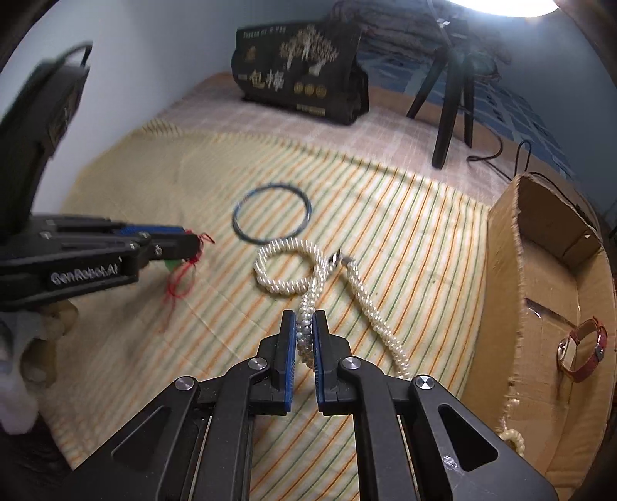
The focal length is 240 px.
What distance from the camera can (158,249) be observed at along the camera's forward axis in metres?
0.123

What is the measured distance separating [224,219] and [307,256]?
3.39 inches

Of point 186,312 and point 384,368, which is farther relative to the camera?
point 186,312

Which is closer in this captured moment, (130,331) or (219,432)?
(219,432)

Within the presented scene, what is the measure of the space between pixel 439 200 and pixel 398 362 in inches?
6.06

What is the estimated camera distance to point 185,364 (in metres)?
0.142

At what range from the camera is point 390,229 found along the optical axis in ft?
0.613

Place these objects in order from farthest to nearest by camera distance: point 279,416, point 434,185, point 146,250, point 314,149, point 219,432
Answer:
point 314,149 → point 434,185 → point 279,416 → point 146,250 → point 219,432

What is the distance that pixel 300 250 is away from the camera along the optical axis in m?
0.182

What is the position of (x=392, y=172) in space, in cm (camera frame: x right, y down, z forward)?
(9.0, -8.4, 21.6)

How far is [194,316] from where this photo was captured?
161mm

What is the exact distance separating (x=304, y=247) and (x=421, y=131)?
0.849 ft

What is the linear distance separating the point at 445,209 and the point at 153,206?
30.4 cm

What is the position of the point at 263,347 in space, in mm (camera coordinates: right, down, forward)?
(-17, 38, 94)

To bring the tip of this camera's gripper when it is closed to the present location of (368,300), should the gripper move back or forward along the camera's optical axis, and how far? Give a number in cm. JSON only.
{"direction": "forward", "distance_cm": 2.3}

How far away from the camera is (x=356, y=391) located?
0.227 ft

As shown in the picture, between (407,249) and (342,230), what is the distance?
5.5cm

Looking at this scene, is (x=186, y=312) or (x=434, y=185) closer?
(x=186, y=312)

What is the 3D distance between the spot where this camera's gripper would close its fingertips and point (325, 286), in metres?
0.042

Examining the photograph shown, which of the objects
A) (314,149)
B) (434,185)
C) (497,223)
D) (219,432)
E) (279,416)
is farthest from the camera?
(314,149)

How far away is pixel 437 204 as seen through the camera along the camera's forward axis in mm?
196

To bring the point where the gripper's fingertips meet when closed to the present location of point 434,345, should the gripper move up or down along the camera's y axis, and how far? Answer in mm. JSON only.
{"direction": "down", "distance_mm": 24}

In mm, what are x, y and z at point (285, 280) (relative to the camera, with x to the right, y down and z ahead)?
(-13, 17, 171)

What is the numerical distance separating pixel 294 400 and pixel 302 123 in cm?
31.5

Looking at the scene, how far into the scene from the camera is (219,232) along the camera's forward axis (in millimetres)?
199

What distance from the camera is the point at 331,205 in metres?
0.204

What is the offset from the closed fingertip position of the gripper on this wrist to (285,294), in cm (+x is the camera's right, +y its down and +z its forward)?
(-1.4, -1.0, 3.5)
